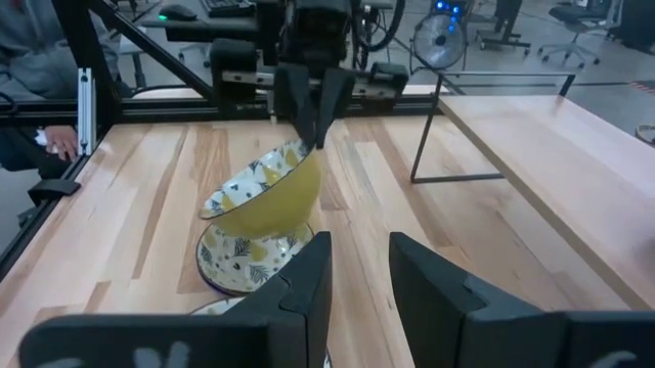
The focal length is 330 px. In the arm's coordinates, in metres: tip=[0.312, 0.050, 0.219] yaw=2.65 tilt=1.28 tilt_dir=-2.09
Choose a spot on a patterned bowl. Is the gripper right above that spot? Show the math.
Patterned bowl: pixel (258, 208)
Where the gripper would land: below the image
Gap right in the image ≈ -0.054 m
Gap up in the image ≈ 0.105 m
Image right, in the arm's axes = (cos(yaw), sin(yaw)) = (cos(2.65), sin(2.65)) = (-0.882, 0.472)
Image up, in the arm's axes = (-sin(yaw), cos(yaw)) = (-0.472, -0.882)
Move = gap right × image right + gap up × image up = -0.054 × (-0.882, 0.472) + 0.105 × (-0.472, -0.882) = (-0.002, -0.118) m
New position = tip + move = (0.312, 0.050) + (-0.002, -0.118) = (0.310, -0.068) m
Length of the move = √((-0.002)² + (-0.118)²) = 0.118 m
Lined up (within 0.02 m)? 0.118 ≥ 0.02, so no
